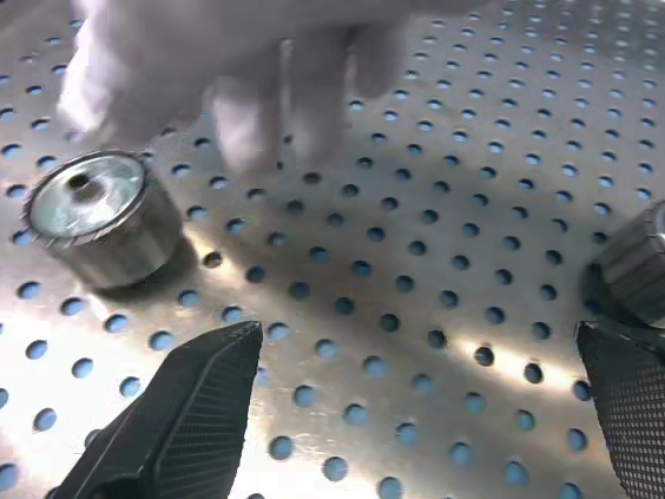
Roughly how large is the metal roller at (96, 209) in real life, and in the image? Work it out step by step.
True size ≈ 4.0 cm
Edge pixels: (65, 164), (144, 277)
Size in the image = sqrt((144 - 65)^2 + (277 - 164)^2) = 138 px
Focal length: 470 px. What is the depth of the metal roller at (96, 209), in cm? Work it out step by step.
Distance = focal length * true size / size in the image = 470 * 4.0 / 138 = 13.6 cm
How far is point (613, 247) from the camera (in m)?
0.160
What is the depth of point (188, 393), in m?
0.068
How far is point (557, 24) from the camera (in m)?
0.257
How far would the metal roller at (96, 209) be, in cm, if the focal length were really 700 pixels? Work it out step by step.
Distance = focal length * true size / size in the image = 700 * 4.0 / 138 = 20.3 cm
